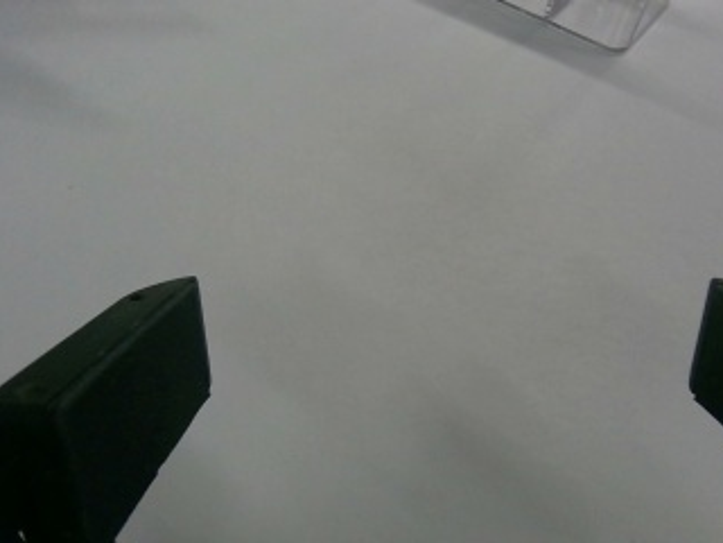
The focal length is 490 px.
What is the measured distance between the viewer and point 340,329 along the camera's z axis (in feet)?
0.579

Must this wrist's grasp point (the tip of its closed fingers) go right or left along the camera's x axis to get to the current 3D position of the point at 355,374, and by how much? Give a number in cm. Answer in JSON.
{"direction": "left", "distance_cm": 2.0}

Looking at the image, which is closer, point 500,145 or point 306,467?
point 306,467

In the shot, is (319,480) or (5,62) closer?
(319,480)

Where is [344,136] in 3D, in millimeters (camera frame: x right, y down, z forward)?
(-7, -60, 220)

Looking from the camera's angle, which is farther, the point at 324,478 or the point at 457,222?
the point at 457,222

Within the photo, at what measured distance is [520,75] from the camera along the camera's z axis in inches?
9.02

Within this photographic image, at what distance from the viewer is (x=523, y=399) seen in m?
0.158

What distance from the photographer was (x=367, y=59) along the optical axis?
0.244 m

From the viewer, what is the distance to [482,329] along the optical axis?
0.171m

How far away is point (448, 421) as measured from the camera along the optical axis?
0.518 ft

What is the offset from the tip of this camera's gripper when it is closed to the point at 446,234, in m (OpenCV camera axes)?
(0.015, -0.021, 0.079)

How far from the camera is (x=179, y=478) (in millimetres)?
159

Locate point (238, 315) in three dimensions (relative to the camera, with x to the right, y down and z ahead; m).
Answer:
(-0.044, 0.016, 0.183)

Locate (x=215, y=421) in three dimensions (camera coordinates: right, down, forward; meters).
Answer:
(-0.048, 0.050, 0.166)

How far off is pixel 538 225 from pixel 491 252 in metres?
0.023

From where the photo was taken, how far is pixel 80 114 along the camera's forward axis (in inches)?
9.57

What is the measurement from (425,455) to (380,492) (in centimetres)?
1.8

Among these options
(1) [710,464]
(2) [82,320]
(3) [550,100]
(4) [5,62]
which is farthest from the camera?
(4) [5,62]

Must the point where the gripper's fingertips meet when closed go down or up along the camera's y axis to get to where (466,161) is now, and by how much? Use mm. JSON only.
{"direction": "up", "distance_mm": 53}

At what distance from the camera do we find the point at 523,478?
0.485 ft

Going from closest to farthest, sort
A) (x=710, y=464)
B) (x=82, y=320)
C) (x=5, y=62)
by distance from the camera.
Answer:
(x=710, y=464) < (x=82, y=320) < (x=5, y=62)

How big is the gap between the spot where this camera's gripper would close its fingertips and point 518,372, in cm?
6.8

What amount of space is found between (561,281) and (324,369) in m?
0.092

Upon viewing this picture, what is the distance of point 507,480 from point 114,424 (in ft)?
0.397

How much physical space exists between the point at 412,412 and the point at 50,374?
0.117 m

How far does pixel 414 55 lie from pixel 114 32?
0.162 m
